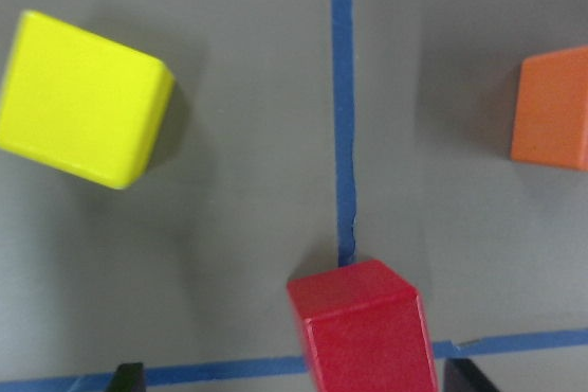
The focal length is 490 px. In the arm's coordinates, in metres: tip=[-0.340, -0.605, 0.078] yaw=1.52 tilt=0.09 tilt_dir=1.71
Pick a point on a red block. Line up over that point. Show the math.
Red block: pixel (361, 318)
Spot straight below the gripper: (263, 296)
Gap right in the image ≈ 0.034 m
Gap up in the image ≈ 0.005 m, ignoring height (the point only appears below the landing spot because of the viewpoint)
Image right, in the arm's axes = (cos(yaw), sin(yaw)) = (cos(1.52), sin(1.52)) = (0.051, 0.999)
Image up, in the arm's axes = (-sin(yaw), cos(yaw)) = (-0.999, 0.051)
Move = gap right · image right + gap up · image up = 0.034 · (0.051, 0.999) + 0.005 · (-0.999, 0.051) = (-0.003, 0.034) m
New position = tip + move = (-0.340, -0.605) + (-0.003, 0.034) = (-0.343, -0.571) m
Distance to move = √((-0.003)² + 0.034²) = 0.034 m
Already lined up (within 0.02 m)? 0.034 ≥ 0.02, so no
